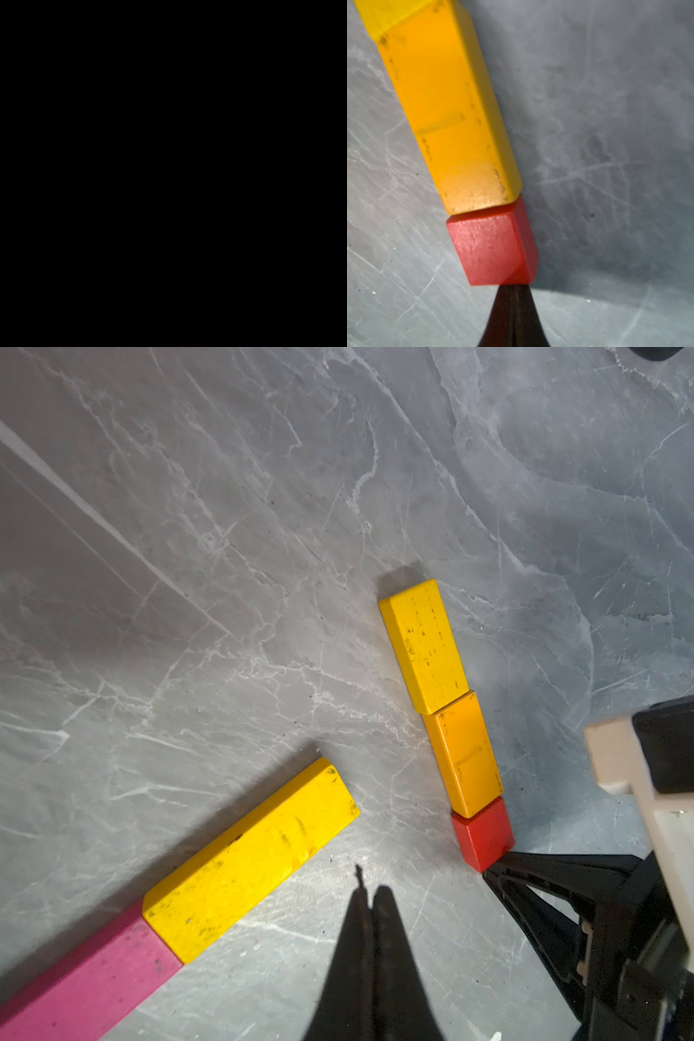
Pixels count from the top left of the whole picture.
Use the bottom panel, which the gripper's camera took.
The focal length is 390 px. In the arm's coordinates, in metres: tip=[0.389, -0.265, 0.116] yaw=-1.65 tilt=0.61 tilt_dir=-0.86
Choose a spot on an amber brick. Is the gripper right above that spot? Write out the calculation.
Amber brick: pixel (468, 755)
Spot straight below the gripper: (289, 802)
Gap right in the image ≈ 0.097 m
Gap up in the image ≈ 0.011 m
Image right, in the arm's axes = (cos(yaw), sin(yaw)) = (cos(-1.65), sin(-1.65)) = (-0.079, -0.997)
Image up, in the arm's axes = (-sin(yaw), cos(yaw)) = (0.997, -0.079)
Move = gap right × image right + gap up × image up = 0.097 × (-0.079, -0.997) + 0.011 × (0.997, -0.079) = (0.003, -0.098) m
Target = tip + move = (0.389, -0.265) + (0.003, -0.098) = (0.392, -0.363) m
Length of the move = √(0.003² + (-0.098)²) = 0.098 m
Lined up (within 0.02 m)? 0.098 ≥ 0.02, so no
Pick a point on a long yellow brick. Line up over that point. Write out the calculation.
Long yellow brick: pixel (252, 863)
Spot straight below the gripper: (289, 802)
Gap right in the image ≈ -0.015 m
Gap up in the image ≈ -0.023 m
Image right, in the arm's axes = (cos(yaw), sin(yaw)) = (cos(-1.65), sin(-1.65)) = (-0.079, -0.997)
Image up, in the arm's axes = (-sin(yaw), cos(yaw)) = (0.997, -0.079)
Move = gap right × image right + gap up × image up = -0.015 × (-0.079, -0.997) + (-0.023) × (0.997, -0.079) = (-0.022, 0.017) m
Target = tip + move = (0.389, -0.265) + (-0.022, 0.017) = (0.367, -0.248) m
Length of the move = √((-0.022)² + 0.017²) = 0.028 m
Lined up before the move (within 0.02 m)? 0.028 ≥ 0.02, so no
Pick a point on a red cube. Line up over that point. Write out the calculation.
Red cube: pixel (484, 839)
Spot straight below the gripper: (289, 802)
Gap right in the image ≈ 0.112 m
Gap up in the image ≈ -0.037 m
Image right, in the arm's axes = (cos(yaw), sin(yaw)) = (cos(-1.65), sin(-1.65)) = (-0.079, -0.997)
Image up, in the arm's axes = (-sin(yaw), cos(yaw)) = (0.997, -0.079)
Move = gap right × image right + gap up × image up = 0.112 × (-0.079, -0.997) + (-0.037) × (0.997, -0.079) = (-0.046, -0.109) m
Target = tip + move = (0.389, -0.265) + (-0.046, -0.109) = (0.343, -0.374) m
Length of the move = √((-0.046)² + (-0.109)²) = 0.118 m
Lined up before the move (within 0.02 m)? 0.118 ≥ 0.02, so no
